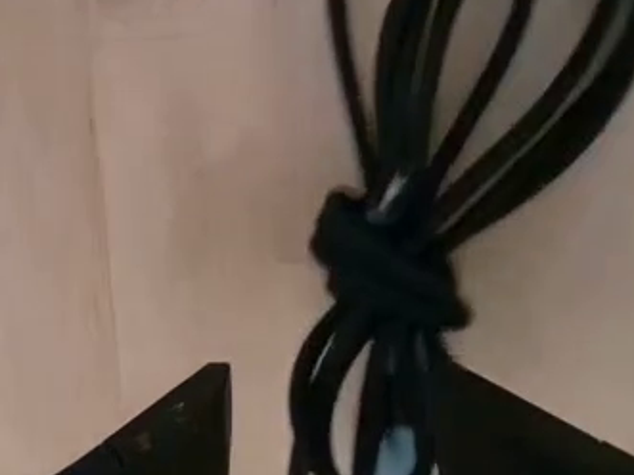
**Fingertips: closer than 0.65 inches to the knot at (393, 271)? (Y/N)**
N

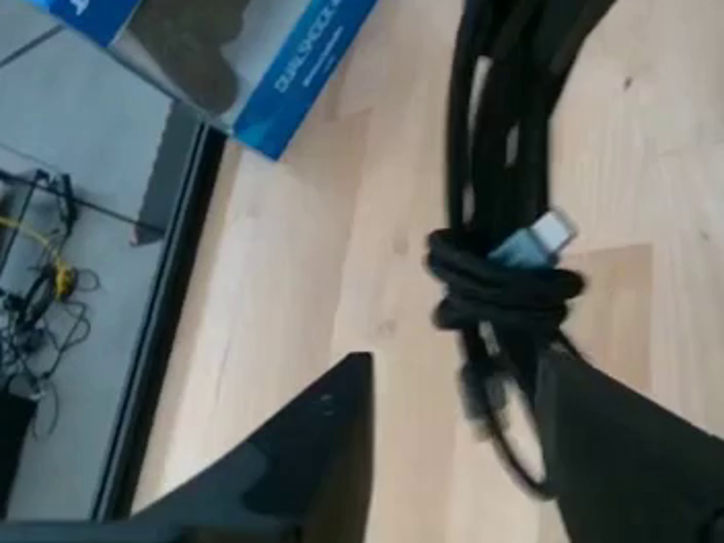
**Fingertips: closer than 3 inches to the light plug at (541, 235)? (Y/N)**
Y

